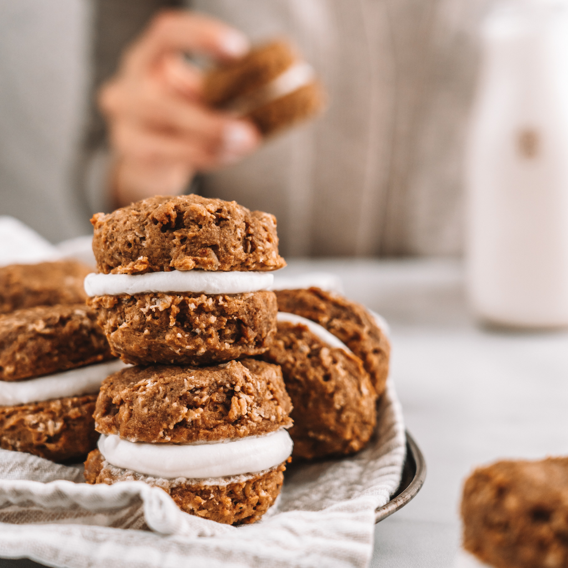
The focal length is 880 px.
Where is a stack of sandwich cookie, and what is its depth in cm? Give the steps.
Pixel: (196, 325)
Endpoints: (173, 197), (208, 518)
Span in the image = √((208 − 173)² + (518 − 197)²) = 323 px
Physical span ≈ 10.3 cm
Depth = focal length × physical span / span in the image = 880 × 10.3 / 323 = 28.1 cm
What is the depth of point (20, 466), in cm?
29.8
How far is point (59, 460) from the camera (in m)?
0.316
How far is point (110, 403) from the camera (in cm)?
29.0
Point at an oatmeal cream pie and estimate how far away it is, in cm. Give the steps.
Pixel: (197, 435)
Endpoints: (95, 420), (291, 447)
Span in the image = √((291 − 95)² + (447 − 420)²) = 198 px
Physical span ≈ 6.3 cm
Depth = focal length × physical span / span in the image = 880 × 6.3 / 198 = 28.0 cm
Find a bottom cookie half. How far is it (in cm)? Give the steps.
Pixel: (202, 494)
Endpoints: (85, 473), (274, 501)
Span in the image = √((274 − 85)² + (501 − 473)²) = 191 px
Physical span ≈ 6.1 cm
Depth = focal length × physical span / span in the image = 880 × 6.1 / 191 = 28.1 cm
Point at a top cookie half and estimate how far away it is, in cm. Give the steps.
Pixel: (184, 237)
Endpoints: (94, 237), (277, 237)
Span in the image = 277 − 94 = 183 px
Physical span ≈ 5.8 cm
Depth = focal length × physical span / span in the image = 880 × 5.8 / 183 = 27.9 cm
